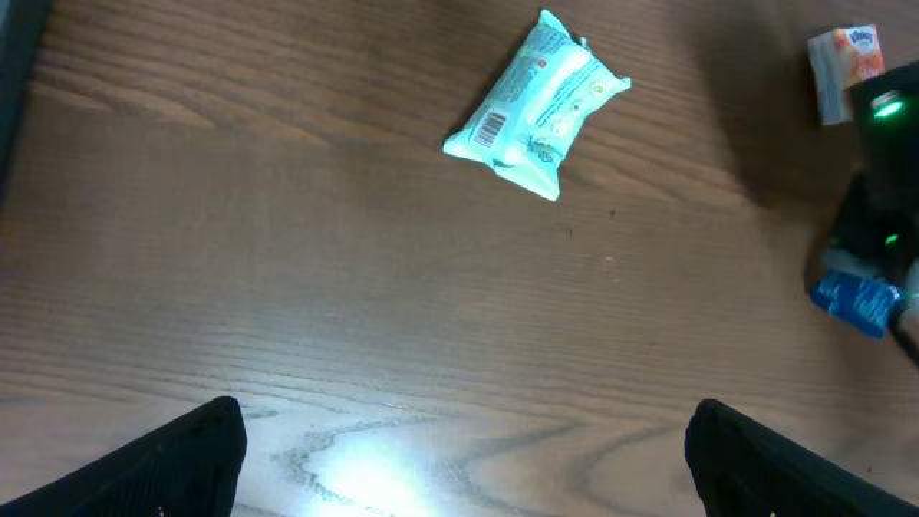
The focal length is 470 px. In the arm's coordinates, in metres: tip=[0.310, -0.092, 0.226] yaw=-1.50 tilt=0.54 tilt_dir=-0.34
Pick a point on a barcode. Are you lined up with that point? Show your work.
Barcode: at (490, 128)
Going straight down, the gripper lands at: (382, 317)
Gap right in the image: about 0.066 m
Gap up in the image: about 0.129 m
Image right, in the arm's axes = (cos(yaw), sin(yaw)) = (cos(-1.50), sin(-1.50)) = (0.071, -0.997)
Image up, in the arm's axes = (-sin(yaw), cos(yaw)) = (0.997, 0.071)
Move = gap right * image right + gap up * image up = 0.066 * (0.071, -0.997) + 0.129 * (0.997, 0.071) = (0.133, -0.057) m
New position = tip + move = (0.310, -0.092) + (0.133, -0.057) = (0.443, -0.149) m
Length of the move = sqrt(0.133^2 + (-0.057)^2) = 0.145 m
Lined up (within 0.02 m)? 0.145 >= 0.02, so no
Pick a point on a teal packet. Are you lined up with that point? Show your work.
Teal packet: at (556, 85)
Going straight down, the gripper lands at: (382, 317)
Gap right in the image: about 0.111 m
Gap up in the image: about 0.161 m
Image right, in the arm's axes = (cos(yaw), sin(yaw)) = (cos(-1.50), sin(-1.50)) = (0.071, -0.997)
Image up, in the arm's axes = (-sin(yaw), cos(yaw)) = (0.997, 0.071)
Move = gap right * image right + gap up * image up = 0.111 * (0.071, -0.997) + 0.161 * (0.997, 0.071) = (0.168, -0.099) m
New position = tip + move = (0.310, -0.092) + (0.168, -0.099) = (0.478, -0.191) m
Length of the move = sqrt(0.168^2 + (-0.099)^2) = 0.195 m
Lined up (within 0.02 m)? 0.195 >= 0.02, so no
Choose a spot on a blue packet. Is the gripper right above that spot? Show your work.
Blue packet: at (859, 299)
Going straight down, the gripper lands at: (382, 317)
Gap right in the image: about 0.366 m
Gap up in the image: about 0.015 m
Image right, in the arm's axes = (cos(yaw), sin(yaw)) = (cos(-1.50), sin(-1.50)) = (0.071, -0.997)
Image up, in the arm's axes = (-sin(yaw), cos(yaw)) = (0.997, 0.071)
Move = gap right * image right + gap up * image up = 0.366 * (0.071, -0.997) + 0.015 * (0.997, 0.071) = (0.041, -0.364) m
New position = tip + move = (0.310, -0.092) + (0.041, -0.364) = (0.351, -0.456) m
Length of the move = sqrt(0.041^2 + (-0.364)^2) = 0.366 m
Lined up (within 0.02 m)? 0.366 >= 0.02, so no
